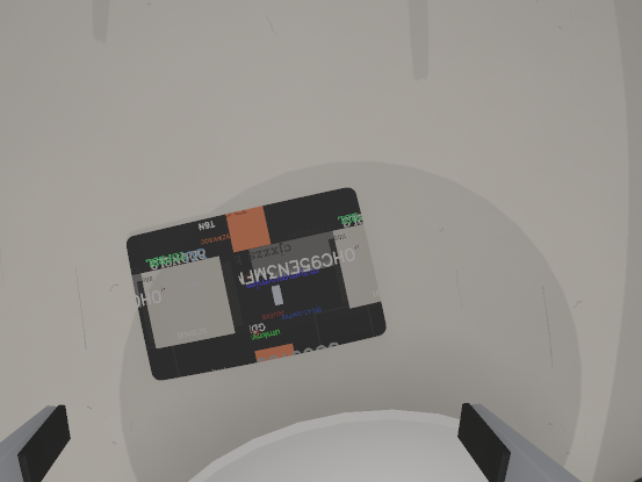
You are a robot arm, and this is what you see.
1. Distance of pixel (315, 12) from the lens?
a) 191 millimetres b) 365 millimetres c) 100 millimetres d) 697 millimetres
a
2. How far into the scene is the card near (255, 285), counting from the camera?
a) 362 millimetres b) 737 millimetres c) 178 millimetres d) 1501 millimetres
c
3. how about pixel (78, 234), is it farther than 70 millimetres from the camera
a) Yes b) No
a
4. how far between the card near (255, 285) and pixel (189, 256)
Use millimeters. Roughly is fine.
26 millimetres
